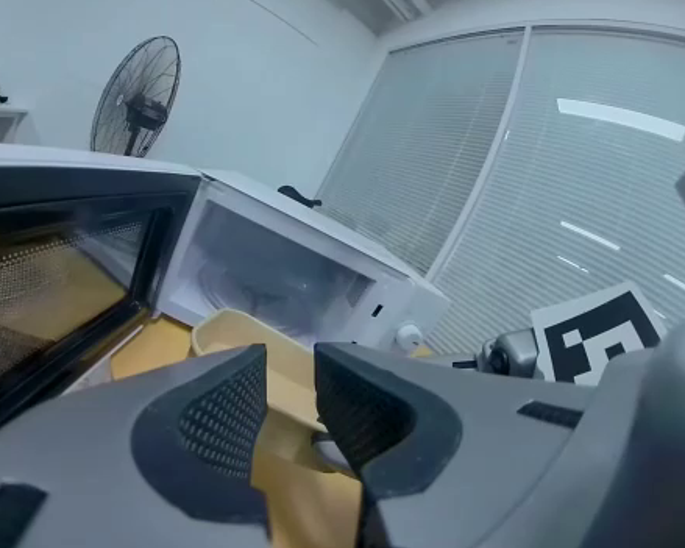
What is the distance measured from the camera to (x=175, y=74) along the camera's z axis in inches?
27.54

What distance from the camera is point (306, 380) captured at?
0.258 metres

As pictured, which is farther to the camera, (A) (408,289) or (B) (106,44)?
(B) (106,44)

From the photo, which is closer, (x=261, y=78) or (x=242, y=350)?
(x=242, y=350)

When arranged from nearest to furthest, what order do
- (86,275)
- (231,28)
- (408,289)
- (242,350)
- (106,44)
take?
(242,350) → (86,275) → (408,289) → (106,44) → (231,28)

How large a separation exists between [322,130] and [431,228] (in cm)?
111.9

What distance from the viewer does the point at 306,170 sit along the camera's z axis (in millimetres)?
1612

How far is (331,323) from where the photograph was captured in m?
0.436

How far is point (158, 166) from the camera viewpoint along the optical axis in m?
0.154

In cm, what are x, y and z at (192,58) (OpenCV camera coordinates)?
(-89.2, -136.1, 90.3)

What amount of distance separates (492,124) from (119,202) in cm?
130.1

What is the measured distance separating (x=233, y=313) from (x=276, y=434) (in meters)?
0.122

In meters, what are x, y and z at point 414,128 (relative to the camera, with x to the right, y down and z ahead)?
(0.444, -0.800, 1.197)

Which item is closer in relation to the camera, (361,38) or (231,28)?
(231,28)

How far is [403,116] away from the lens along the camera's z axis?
1260mm

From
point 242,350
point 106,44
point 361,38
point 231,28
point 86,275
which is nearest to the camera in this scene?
point 242,350

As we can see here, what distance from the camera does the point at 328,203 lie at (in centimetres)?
159.2

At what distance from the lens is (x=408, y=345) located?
0.375m

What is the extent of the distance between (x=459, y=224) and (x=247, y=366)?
103.2cm

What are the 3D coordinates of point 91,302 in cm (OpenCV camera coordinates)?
(-24.3, 4.1, 15.5)

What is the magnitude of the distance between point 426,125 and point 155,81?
1.458 m

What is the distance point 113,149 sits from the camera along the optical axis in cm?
71.8

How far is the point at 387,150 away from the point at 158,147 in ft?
4.806
